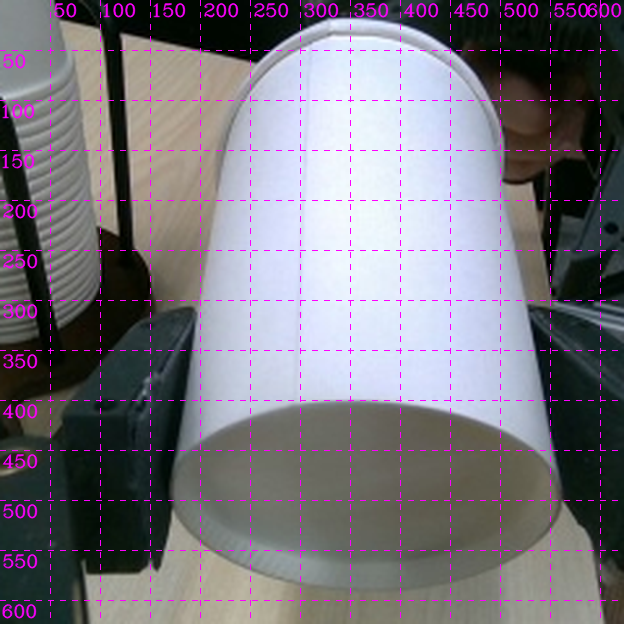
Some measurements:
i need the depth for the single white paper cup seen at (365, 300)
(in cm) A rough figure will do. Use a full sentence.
The image puts the single white paper cup seen at (365, 300) at a depth of 7 cm.
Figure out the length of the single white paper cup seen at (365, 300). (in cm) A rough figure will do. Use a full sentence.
Judging from the image, the single white paper cup seen at (365, 300) is about 10 cm long.
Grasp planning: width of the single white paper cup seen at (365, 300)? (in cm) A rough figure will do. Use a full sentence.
To grasp the single white paper cup seen at (365, 300), the gripper must open about 5 cm.
